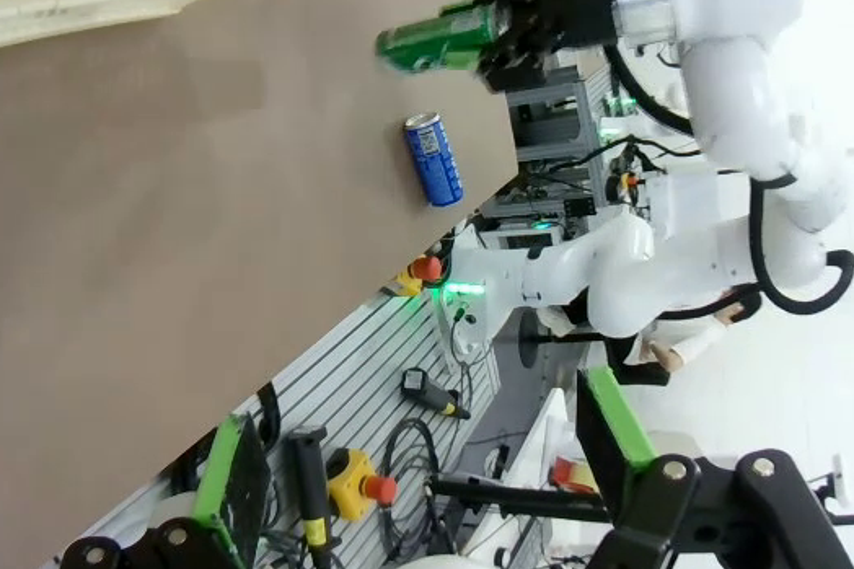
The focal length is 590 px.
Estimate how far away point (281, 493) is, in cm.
72.6
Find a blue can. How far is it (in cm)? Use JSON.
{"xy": [424, 131], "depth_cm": 80.9}
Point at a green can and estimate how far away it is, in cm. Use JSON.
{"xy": [450, 41], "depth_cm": 55.8}
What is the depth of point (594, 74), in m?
2.687
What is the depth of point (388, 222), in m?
0.784
